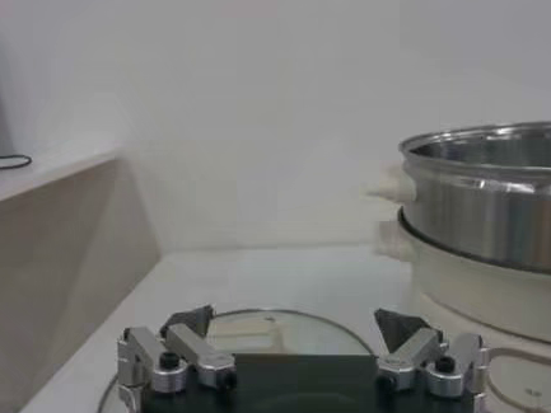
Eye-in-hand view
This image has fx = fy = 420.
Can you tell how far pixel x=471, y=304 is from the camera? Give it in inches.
approximately 13.1 inches

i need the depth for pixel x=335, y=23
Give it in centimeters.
approximately 69.8 centimeters

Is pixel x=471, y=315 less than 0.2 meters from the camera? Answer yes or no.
no

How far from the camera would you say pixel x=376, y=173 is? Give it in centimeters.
approximately 75.1 centimeters

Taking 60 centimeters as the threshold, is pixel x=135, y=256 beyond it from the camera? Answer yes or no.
yes

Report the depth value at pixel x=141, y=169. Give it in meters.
approximately 0.799 meters

